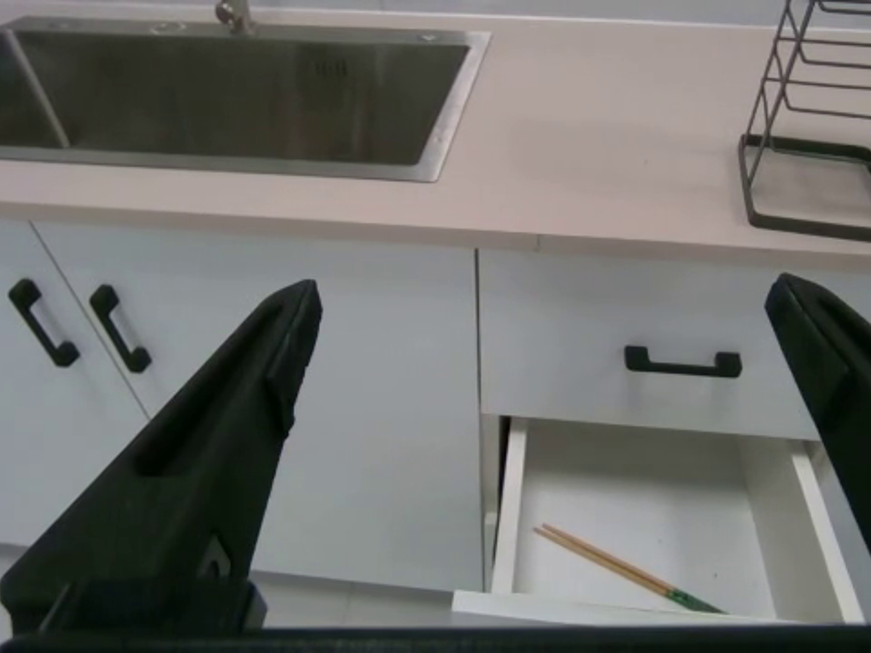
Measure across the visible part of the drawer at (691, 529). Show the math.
Actual span ≈ 32.1 cm
Edge pixels: (500, 519), (834, 537)
Span in the image = √((834 - 500)² + (537 - 519)²) = 334 px
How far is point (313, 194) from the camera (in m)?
0.483
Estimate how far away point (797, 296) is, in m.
0.122
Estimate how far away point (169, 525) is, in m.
0.071
